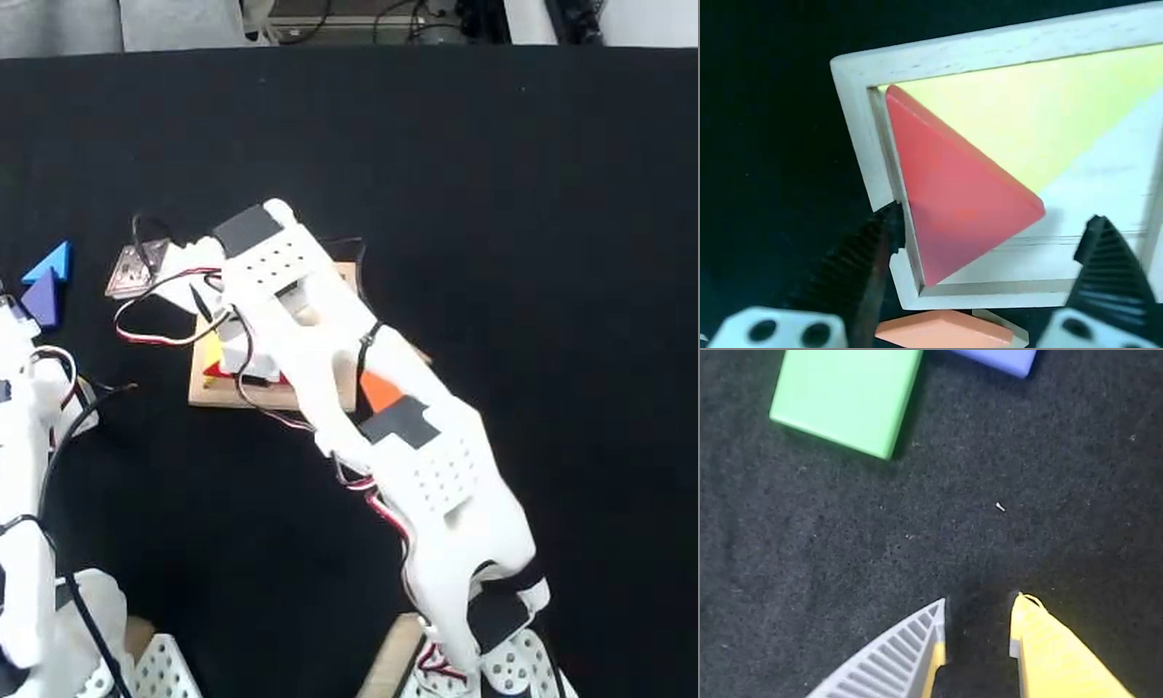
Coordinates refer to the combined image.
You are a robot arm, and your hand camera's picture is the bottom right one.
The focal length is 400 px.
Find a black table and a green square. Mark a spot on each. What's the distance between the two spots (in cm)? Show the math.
Black table: pixel (1119, 476), depth ≈ 13.4 cm
Green square: pixel (846, 392), depth ≈ 11.8 cm
Difference in the image plane ≈ 8.9 cm
Depth difference = 13.4 − 11.8 = 1.6 cm
Straight-line distance = √(difference in the image plane² + depth difference²) = √(8.9² + 1.6²) = 9.0 cm
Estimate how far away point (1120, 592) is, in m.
0.138
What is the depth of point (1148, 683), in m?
0.143
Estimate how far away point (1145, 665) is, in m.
0.142
